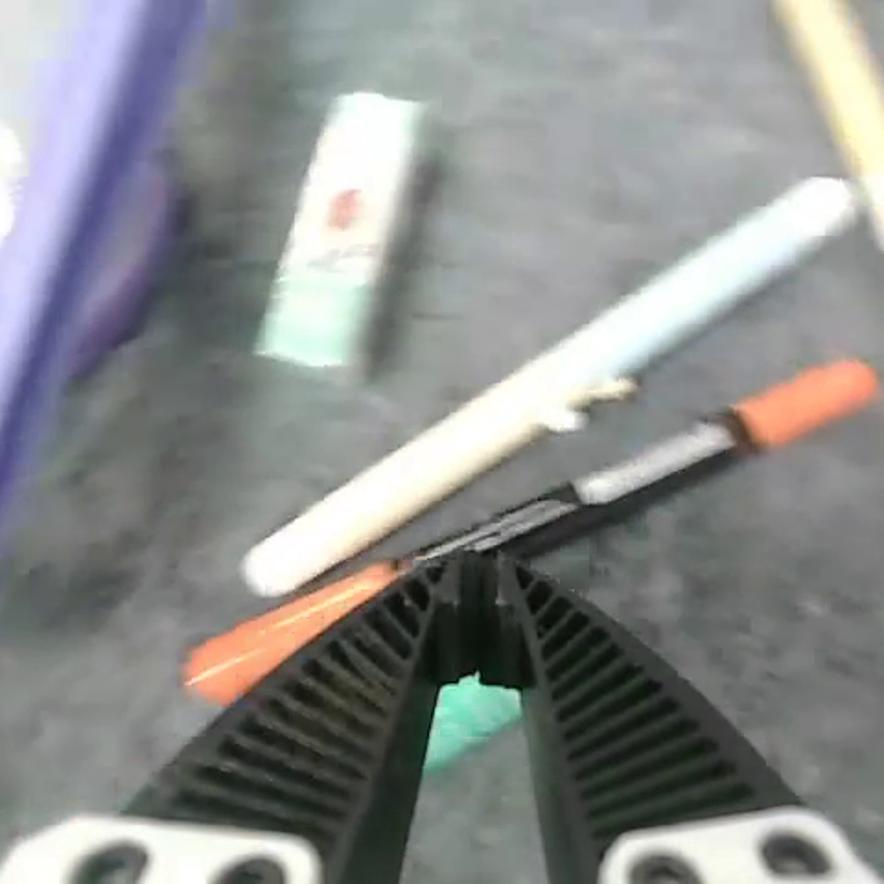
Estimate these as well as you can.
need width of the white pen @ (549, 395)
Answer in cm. 1.7 cm
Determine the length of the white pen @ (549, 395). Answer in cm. 14.4 cm
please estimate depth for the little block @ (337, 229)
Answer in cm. 16.5 cm
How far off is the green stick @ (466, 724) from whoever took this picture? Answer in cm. 14.1 cm
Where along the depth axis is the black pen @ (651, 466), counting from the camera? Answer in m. 0.158 m
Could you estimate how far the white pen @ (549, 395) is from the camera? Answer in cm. 16.3 cm
